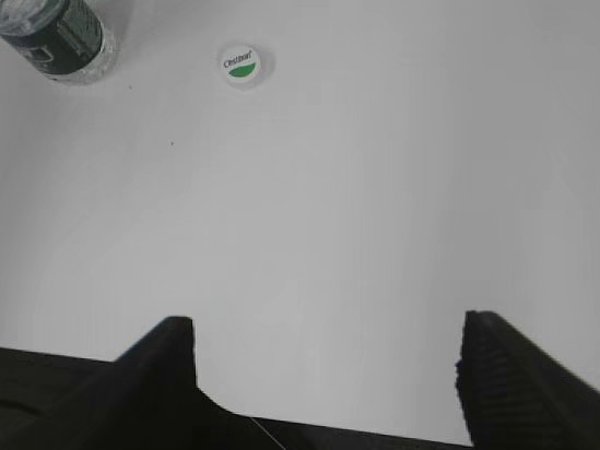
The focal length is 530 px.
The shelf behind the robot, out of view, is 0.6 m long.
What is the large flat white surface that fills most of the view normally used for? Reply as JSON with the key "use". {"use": "putting things on"}
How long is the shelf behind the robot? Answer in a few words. 0.6 m
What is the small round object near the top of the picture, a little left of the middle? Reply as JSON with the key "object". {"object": "bottle cap"}
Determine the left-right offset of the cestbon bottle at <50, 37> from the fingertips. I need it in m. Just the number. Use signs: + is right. -0.174
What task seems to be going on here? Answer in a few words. Possibly picking items off a table
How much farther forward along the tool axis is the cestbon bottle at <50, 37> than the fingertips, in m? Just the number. 0.276
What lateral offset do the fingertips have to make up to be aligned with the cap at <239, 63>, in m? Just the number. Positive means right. -0.060
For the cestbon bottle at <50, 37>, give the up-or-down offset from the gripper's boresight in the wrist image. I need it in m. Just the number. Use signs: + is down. -0.050
